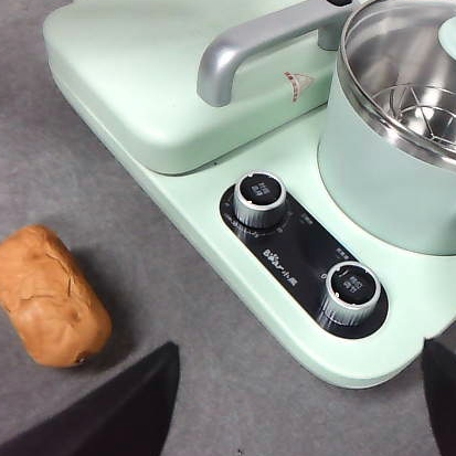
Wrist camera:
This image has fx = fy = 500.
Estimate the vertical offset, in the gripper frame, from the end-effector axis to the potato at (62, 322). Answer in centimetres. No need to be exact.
8 centimetres down
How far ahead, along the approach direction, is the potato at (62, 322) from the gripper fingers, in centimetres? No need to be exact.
14 centimetres
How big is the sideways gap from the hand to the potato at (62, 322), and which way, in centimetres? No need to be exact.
14 centimetres to the left
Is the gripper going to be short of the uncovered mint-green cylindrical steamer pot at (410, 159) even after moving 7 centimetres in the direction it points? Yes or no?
yes
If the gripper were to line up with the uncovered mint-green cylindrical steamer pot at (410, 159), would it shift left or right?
right
